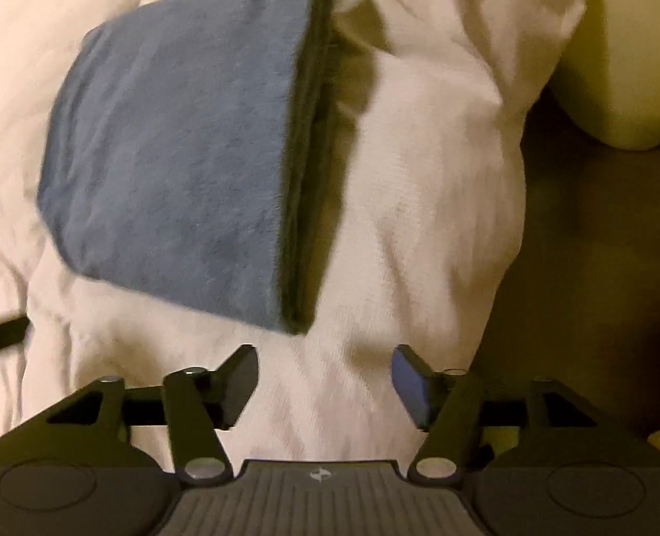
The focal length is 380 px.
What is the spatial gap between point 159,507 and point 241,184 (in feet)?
0.593

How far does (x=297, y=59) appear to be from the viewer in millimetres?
196

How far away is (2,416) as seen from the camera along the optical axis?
41.5 cm

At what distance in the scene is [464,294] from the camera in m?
0.240

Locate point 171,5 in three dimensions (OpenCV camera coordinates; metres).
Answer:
(-0.118, -0.199, 0.229)

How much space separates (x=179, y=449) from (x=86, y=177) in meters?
0.271

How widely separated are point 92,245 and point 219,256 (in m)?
0.121

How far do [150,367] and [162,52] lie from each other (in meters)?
0.236

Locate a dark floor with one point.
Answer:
(602, 278)

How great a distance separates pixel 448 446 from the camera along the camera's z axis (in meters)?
0.064

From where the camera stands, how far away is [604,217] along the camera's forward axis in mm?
593

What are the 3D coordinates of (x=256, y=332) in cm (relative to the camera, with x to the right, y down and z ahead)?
(-4.7, 4.2, 24.8)

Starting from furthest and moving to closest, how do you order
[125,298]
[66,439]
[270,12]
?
1. [125,298]
2. [270,12]
3. [66,439]

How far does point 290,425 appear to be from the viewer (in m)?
0.233

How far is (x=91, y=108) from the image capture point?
247mm

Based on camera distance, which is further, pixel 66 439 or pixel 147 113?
pixel 147 113

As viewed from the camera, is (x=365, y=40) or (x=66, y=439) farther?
(x=365, y=40)

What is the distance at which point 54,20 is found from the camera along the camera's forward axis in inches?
15.06
